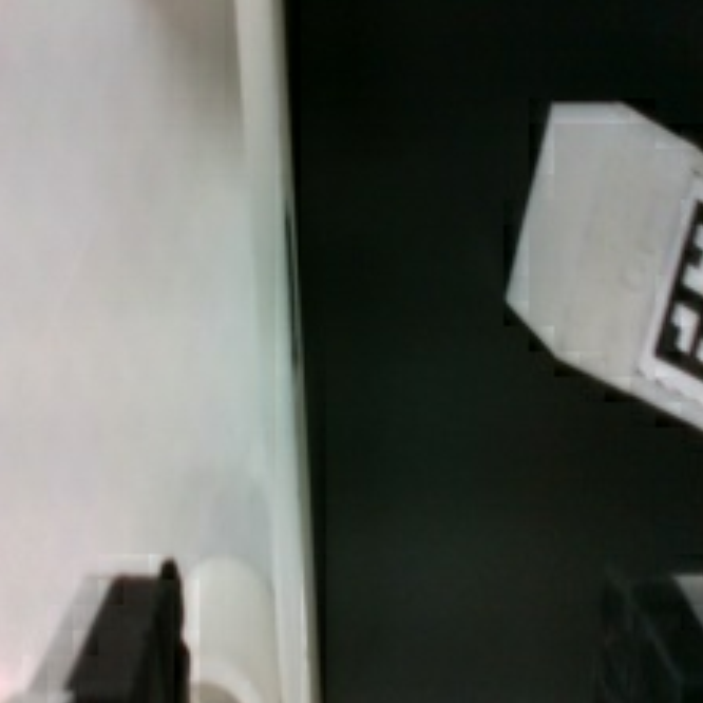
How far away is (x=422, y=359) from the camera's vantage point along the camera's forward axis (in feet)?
0.436

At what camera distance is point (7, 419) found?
0.126 meters

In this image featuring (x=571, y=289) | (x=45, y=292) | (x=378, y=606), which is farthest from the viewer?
(x=378, y=606)

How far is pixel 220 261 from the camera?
0.123 metres

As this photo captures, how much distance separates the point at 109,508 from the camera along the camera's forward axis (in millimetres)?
132

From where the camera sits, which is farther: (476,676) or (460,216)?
(476,676)

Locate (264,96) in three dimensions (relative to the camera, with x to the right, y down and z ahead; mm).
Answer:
(-16, -26, 92)

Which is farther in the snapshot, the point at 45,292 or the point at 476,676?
the point at 476,676

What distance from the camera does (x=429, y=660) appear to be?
14.8cm

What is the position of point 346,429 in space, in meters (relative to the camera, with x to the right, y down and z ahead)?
(-0.001, 0.012, 0.135)

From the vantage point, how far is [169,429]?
0.129 m

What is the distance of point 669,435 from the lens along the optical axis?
14.0 centimetres

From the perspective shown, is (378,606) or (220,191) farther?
(378,606)

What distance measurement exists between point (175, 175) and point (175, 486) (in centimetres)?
4.5

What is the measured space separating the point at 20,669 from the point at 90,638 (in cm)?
9.0

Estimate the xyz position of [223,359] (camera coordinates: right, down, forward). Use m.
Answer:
(-0.032, 0.001, 0.127)

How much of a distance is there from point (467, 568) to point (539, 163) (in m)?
0.066

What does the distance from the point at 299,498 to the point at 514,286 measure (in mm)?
64

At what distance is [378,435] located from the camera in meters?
0.136

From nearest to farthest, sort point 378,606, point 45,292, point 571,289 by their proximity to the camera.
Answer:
1. point 571,289
2. point 45,292
3. point 378,606

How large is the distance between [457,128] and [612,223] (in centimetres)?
3.9

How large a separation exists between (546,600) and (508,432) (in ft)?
0.108

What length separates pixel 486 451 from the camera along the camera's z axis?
13.8 centimetres
